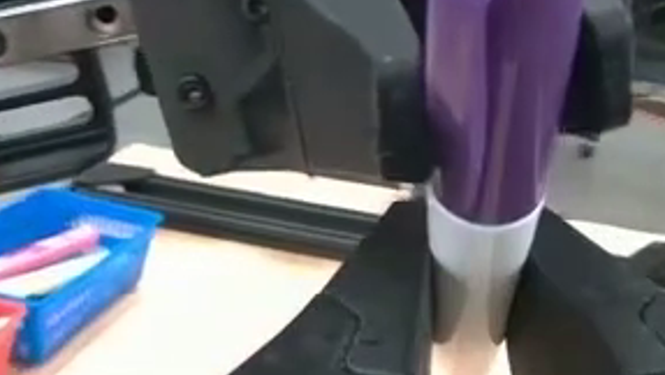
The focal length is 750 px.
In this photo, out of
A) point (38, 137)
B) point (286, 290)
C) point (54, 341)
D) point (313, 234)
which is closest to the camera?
point (38, 137)

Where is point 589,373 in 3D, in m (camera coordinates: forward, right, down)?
(0.069, 0.024, 0.017)

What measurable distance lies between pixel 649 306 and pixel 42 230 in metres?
0.615

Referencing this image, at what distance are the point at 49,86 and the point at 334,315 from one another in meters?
0.106

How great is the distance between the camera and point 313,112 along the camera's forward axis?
9.2 centimetres

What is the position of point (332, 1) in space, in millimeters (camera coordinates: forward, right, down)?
(83, 0, -21)

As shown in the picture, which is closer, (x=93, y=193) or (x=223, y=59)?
(x=223, y=59)

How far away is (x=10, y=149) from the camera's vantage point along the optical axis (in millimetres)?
157

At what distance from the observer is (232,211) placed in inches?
29.11

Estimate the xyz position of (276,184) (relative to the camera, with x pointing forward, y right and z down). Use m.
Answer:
(0.841, -0.059, -0.006)

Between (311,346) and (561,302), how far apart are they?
1.07 inches

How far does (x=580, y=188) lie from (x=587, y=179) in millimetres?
153

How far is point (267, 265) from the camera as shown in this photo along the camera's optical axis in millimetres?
681

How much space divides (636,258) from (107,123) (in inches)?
23.31

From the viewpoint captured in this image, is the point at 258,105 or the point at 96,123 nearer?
the point at 258,105

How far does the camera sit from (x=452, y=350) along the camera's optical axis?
0.318 ft

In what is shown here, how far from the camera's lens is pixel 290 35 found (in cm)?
9.2

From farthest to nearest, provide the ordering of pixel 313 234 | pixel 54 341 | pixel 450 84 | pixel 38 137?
pixel 313 234, pixel 54 341, pixel 38 137, pixel 450 84

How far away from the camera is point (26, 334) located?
20.00 inches

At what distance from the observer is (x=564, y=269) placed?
81 millimetres

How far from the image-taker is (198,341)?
0.565 meters

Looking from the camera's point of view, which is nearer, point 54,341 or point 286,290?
point 54,341
